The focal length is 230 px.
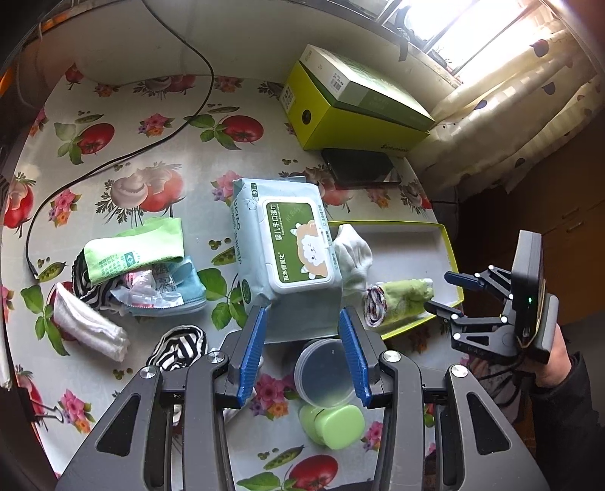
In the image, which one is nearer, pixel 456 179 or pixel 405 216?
pixel 405 216

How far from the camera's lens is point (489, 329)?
17.9 cm

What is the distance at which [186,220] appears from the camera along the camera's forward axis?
0.244 metres

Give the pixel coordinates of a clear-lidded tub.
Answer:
(324, 374)

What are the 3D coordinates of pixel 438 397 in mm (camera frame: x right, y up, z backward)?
(51, -53, -62)

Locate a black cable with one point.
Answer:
(126, 156)

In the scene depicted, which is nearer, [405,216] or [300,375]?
[300,375]

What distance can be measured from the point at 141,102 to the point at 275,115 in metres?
0.246

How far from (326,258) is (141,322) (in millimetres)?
203

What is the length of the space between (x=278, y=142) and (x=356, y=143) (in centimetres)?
13.9

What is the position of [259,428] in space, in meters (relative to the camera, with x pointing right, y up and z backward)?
(-0.046, -0.193, -0.199)

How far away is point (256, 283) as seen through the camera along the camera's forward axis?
203 millimetres

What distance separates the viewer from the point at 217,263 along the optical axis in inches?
9.63

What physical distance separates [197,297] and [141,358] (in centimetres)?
9.5

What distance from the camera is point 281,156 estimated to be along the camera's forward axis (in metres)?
0.330

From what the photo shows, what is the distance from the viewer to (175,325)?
206 mm

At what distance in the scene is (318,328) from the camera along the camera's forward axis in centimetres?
23.4

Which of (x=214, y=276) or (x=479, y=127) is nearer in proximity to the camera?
(x=214, y=276)

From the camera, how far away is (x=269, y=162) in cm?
31.7
